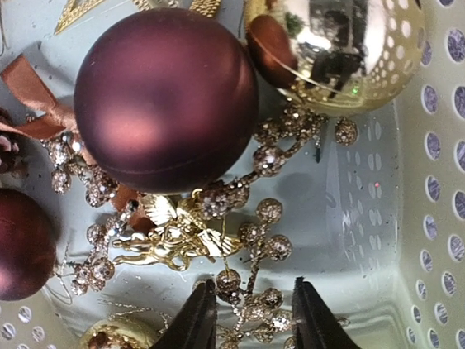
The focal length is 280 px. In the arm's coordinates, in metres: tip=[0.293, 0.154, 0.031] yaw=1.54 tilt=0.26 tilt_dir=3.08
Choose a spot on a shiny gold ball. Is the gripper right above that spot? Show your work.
Shiny gold ball: at (337, 31)
Spot straight below the gripper: (254, 273)
Gap right in the image ≈ 0.019 m
Gap up in the image ≈ 0.084 m
Image right, in the arm's axes = (cos(yaw), sin(yaw)) = (cos(1.54), sin(1.54)) = (0.031, 1.000)
Image up, in the arm's axes = (-sin(yaw), cos(yaw)) = (-1.000, 0.031)
Move = gap right · image right + gap up · image up = 0.019 · (0.031, 1.000) + 0.084 · (-1.000, 0.031) = (-0.083, 0.022) m
Goal = tip + move = (0.293, 0.154) + (-0.083, 0.022) = (0.210, 0.176) m
Distance to move = √((-0.083)² + 0.022²) = 0.086 m
Lined up (within 0.02 m)? 0.086 ≥ 0.02, so no
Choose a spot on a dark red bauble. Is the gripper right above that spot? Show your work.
Dark red bauble: at (25, 235)
Spot straight below the gripper: (254, 273)
Gap right in the image ≈ -0.087 m
Gap up in the image ≈ 0.023 m
Image right, in the arm's axes = (cos(yaw), sin(yaw)) = (cos(1.54), sin(1.54)) = (0.031, 1.000)
Image up, in the arm's axes = (-sin(yaw), cos(yaw)) = (-1.000, 0.031)
Move = gap right · image right + gap up · image up = -0.087 · (0.031, 1.000) + 0.023 · (-1.000, 0.031) = (-0.026, -0.086) m
Goal = tip + move = (0.293, 0.154) + (-0.026, -0.086) = (0.267, 0.068) m
Distance to move = √((-0.026)² + (-0.086)²) = 0.090 m
Lined up (within 0.02 m)? 0.090 ≥ 0.02, so no
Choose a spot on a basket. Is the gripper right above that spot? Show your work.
Basket: at (406, 216)
Spot straight below the gripper: (254, 273)
Gap right in the image ≈ 0.062 m
Gap up in the image ≈ 0.023 m
Image right, in the arm's axes = (cos(yaw), sin(yaw)) = (cos(1.54), sin(1.54)) = (0.031, 1.000)
Image up, in the arm's axes = (-sin(yaw), cos(yaw)) = (-1.000, 0.031)
Move = gap right · image right + gap up · image up = 0.062 · (0.031, 1.000) + 0.023 · (-1.000, 0.031) = (-0.021, 0.063) m
Goal = tip + move = (0.293, 0.154) + (-0.021, 0.063) = (0.272, 0.217) m
Distance to move = √((-0.021)² + 0.063²) = 0.066 m
Lined up (within 0.02 m)? 0.066 ≥ 0.02, so no
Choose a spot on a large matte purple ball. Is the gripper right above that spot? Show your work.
Large matte purple ball: at (166, 105)
Spot straight below the gripper: (254, 273)
Gap right in the image ≈ -0.017 m
Gap up in the image ≈ 0.068 m
Image right, in the arm's axes = (cos(yaw), sin(yaw)) = (cos(1.54), sin(1.54)) = (0.031, 1.000)
Image up, in the arm's axes = (-sin(yaw), cos(yaw)) = (-1.000, 0.031)
Move = gap right · image right + gap up · image up = -0.017 · (0.031, 1.000) + 0.068 · (-1.000, 0.031) = (-0.069, -0.015) m
Goal = tip + move = (0.293, 0.154) + (-0.069, -0.015) = (0.224, 0.139) m
Distance to move = √((-0.069)² + (-0.015)²) = 0.071 m
Lined up (within 0.02 m)? 0.071 ≥ 0.02, so no
